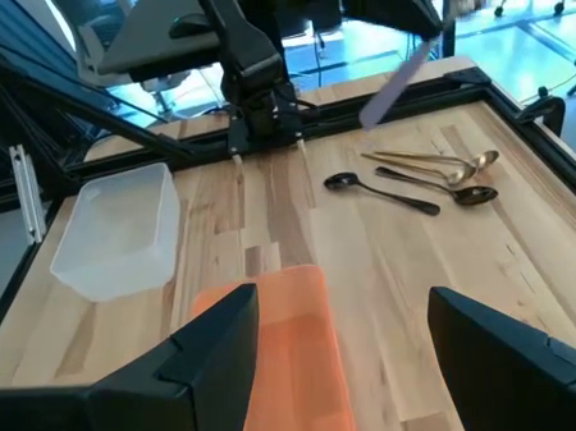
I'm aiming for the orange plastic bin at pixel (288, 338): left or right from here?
Left!
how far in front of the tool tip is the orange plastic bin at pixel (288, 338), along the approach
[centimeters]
Close to 26.0 cm.
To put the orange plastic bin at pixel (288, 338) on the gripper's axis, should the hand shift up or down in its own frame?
It's down.
